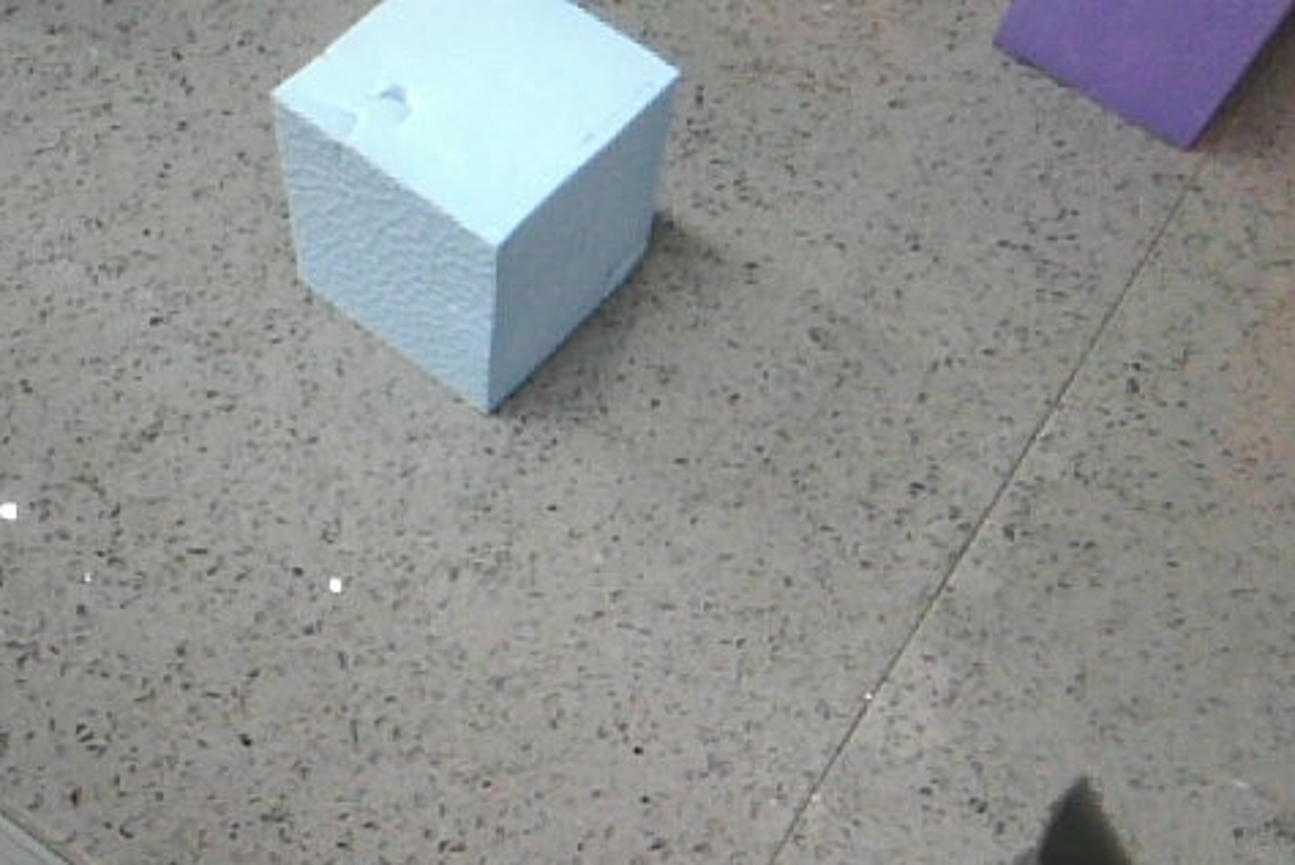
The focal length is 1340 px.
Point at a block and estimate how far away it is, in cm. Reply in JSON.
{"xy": [473, 143], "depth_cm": 26.7}
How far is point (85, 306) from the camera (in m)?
0.318
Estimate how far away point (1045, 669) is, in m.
0.292
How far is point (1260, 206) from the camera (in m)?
0.351
